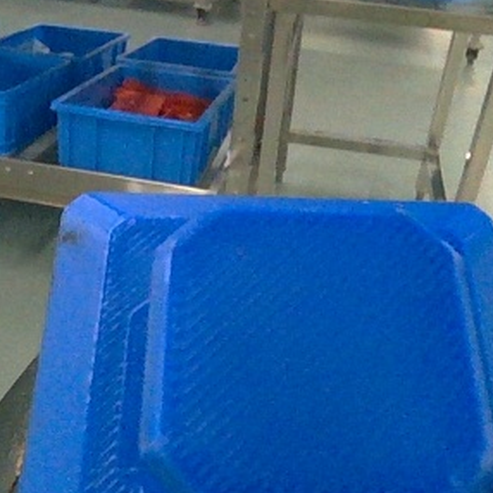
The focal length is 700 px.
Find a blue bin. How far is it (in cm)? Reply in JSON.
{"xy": [102, 138], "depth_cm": 160.0}
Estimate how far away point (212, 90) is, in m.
1.947
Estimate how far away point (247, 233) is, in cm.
6.9
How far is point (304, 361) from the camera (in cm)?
6.5
